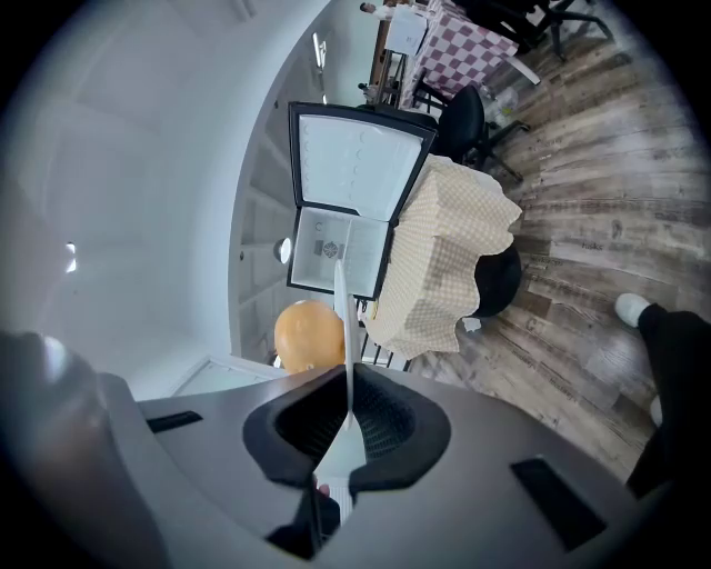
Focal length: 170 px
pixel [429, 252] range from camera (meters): 0.45
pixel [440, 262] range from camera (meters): 0.45
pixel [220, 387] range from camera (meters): 1.32
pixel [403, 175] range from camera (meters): 0.53
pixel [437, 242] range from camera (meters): 0.44
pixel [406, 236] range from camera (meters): 0.64
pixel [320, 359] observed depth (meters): 0.12
